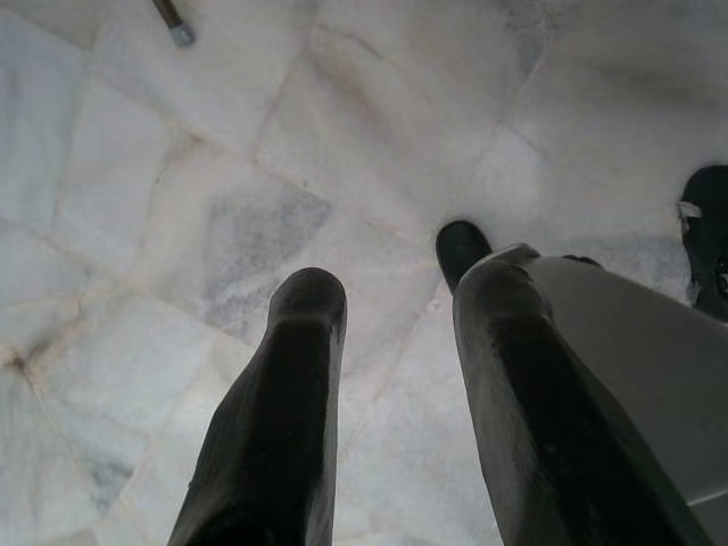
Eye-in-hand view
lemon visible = no
